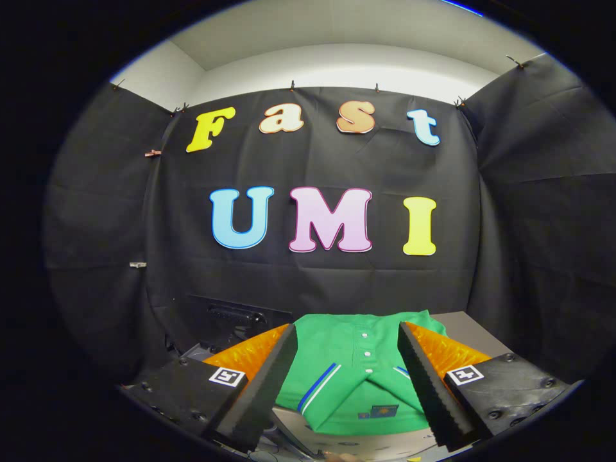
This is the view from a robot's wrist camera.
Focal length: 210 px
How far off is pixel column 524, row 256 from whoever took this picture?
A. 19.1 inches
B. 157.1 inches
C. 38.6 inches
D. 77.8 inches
A
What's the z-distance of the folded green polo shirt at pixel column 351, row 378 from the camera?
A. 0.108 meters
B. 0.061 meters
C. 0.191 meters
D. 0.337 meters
C
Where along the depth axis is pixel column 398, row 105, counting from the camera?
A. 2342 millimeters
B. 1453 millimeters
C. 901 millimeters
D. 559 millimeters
C
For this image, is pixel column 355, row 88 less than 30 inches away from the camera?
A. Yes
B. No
B
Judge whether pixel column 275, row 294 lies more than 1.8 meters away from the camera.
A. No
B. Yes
A
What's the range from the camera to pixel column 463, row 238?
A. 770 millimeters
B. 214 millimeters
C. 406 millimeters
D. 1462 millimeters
A
